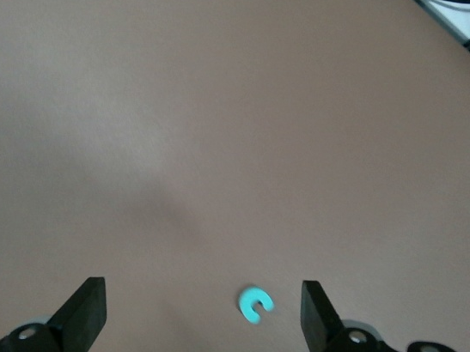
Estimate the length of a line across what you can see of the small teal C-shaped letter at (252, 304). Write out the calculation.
True span ≈ 2.5 cm
Endpoints: (242, 314), (266, 292)
Span in the image = √((266 - 242)² + (314 - 292)²) = 33 px
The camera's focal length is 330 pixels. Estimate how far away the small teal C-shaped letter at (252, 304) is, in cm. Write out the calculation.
Depth = focal length · true span / span in the image = 330 · 2.5 / 33 = 25.0 cm
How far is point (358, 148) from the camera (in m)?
0.303
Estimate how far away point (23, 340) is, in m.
0.101
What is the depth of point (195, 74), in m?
0.295
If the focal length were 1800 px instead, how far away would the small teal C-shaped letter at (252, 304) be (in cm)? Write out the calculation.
Depth = focal length · true span / span in the image = 1800 · 2.5 / 33 = 136.4 cm
